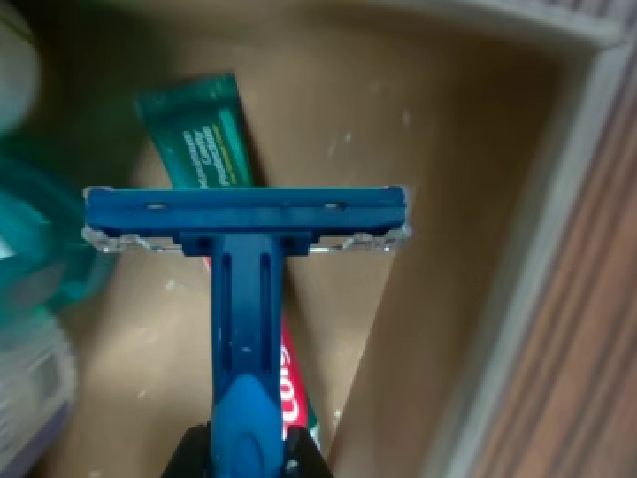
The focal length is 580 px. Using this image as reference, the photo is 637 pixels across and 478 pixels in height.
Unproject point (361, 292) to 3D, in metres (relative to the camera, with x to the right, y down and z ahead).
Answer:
(0.015, 0.019, 0.210)

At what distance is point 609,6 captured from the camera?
200mm

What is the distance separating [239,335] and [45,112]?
148 millimetres

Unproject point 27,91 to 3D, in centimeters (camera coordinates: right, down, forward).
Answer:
(-9.1, -4.7, 17.1)

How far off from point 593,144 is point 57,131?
7.33 inches

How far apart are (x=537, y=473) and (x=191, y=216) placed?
0.194 metres

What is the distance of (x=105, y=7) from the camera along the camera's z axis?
19.2 cm

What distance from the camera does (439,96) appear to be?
0.201 m

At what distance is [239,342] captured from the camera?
82mm

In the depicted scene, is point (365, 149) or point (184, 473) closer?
point (184, 473)

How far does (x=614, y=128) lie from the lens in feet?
0.674

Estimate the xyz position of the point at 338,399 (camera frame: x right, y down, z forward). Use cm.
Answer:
(0.7, 6.0, 21.5)

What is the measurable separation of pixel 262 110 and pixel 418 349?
4.00 inches

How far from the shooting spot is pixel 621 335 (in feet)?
0.708

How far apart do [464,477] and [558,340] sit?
6.2 cm

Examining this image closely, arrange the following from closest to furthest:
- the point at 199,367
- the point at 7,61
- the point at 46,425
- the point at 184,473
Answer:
the point at 184,473, the point at 7,61, the point at 46,425, the point at 199,367

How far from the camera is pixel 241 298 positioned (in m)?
0.083

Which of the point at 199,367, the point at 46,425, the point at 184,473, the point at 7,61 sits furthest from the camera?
the point at 199,367

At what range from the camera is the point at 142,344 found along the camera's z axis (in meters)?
0.209

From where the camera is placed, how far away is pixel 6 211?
0.477 ft

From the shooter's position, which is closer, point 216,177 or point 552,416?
point 216,177

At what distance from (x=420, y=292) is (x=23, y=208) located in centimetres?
13.4

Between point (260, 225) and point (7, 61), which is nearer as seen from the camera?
point (260, 225)
